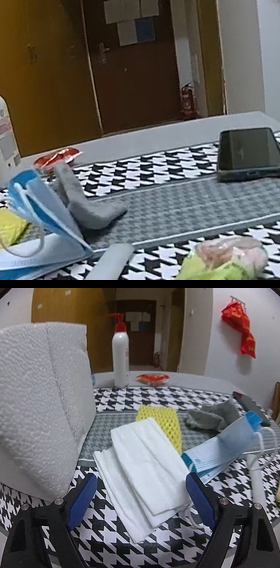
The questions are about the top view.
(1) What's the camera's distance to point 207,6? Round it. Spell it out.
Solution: two hundred sixty-three centimetres
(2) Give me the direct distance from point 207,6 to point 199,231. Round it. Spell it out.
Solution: two hundred seventy-three centimetres
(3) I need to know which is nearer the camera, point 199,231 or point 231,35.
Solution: point 199,231
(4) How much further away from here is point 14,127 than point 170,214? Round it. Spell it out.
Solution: one hundred forty-three centimetres
